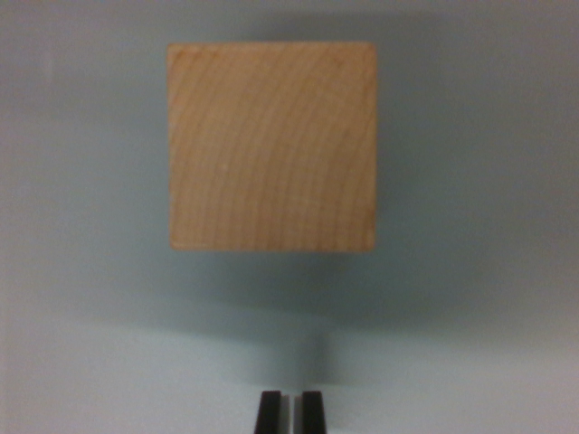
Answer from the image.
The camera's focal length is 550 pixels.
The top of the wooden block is 4.2 cm above the table.
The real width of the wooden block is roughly 4.3 cm.
